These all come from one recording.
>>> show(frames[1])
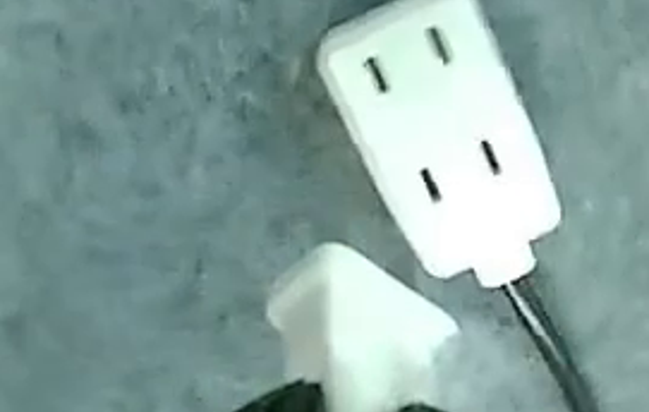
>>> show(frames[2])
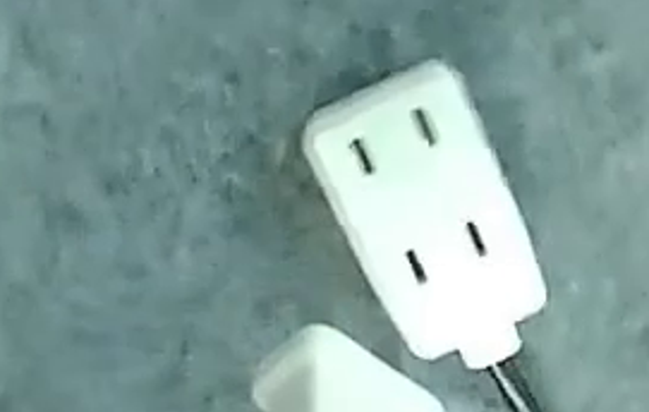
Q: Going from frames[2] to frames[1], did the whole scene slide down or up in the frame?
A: up
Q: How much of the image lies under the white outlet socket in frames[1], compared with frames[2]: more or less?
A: more
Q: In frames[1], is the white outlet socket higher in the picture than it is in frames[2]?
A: yes
